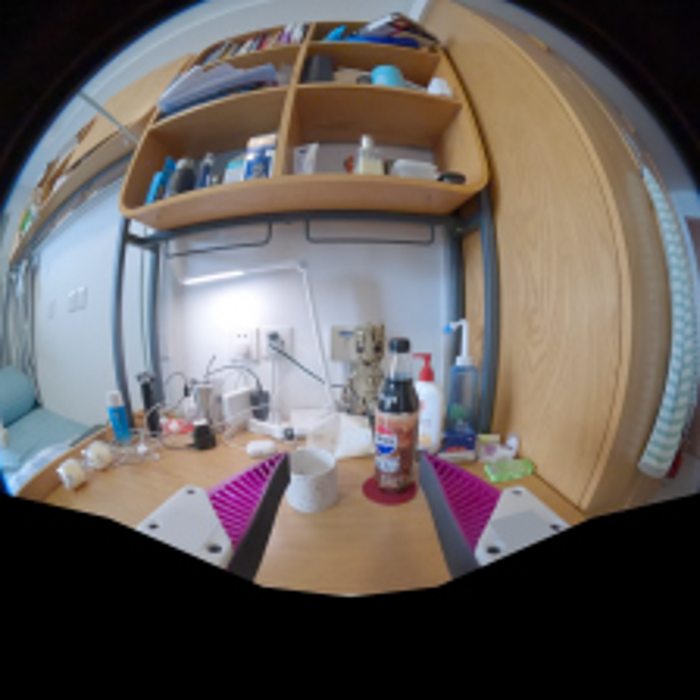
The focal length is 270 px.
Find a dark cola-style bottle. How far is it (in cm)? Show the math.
Location: (398, 404)
Edges: (376, 415), (417, 415)
Span in pixels = 417 - 376 = 41 px
Physical span ≈ 5.7 cm
Depth = focal length * physical span / span in pixels = 270 * 5.7 / 41 = 37.5 cm
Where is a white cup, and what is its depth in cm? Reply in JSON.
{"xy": [310, 485], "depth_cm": 33.0}
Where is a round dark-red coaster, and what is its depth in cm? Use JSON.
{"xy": [370, 489], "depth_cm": 39.6}
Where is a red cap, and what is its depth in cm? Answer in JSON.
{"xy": [426, 373], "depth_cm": 50.1}
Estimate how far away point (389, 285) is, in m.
0.720
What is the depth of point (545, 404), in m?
0.378
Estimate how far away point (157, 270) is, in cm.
63.3
